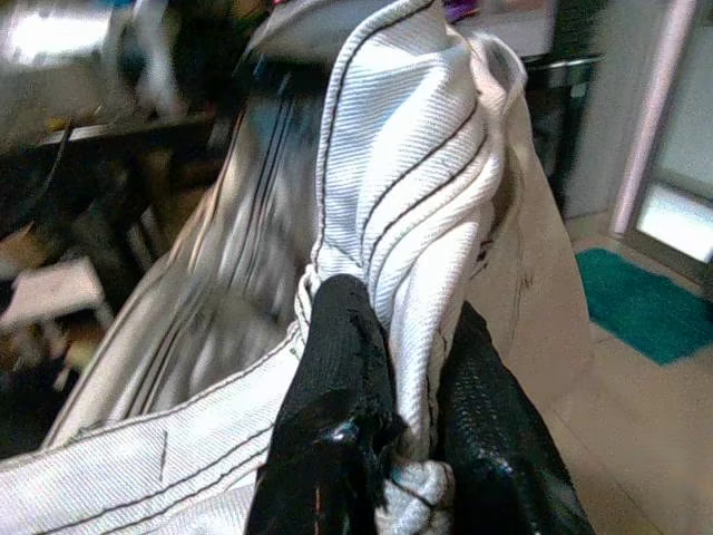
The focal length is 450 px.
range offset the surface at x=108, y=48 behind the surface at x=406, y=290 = 191 mm.
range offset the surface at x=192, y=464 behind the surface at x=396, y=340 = 38 mm.
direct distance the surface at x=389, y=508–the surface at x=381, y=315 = 26 mm.
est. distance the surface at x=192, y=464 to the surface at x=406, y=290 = 73 mm.
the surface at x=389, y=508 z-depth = 57 mm.
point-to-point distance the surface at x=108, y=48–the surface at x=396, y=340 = 279 mm.
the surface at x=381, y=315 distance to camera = 69 mm.
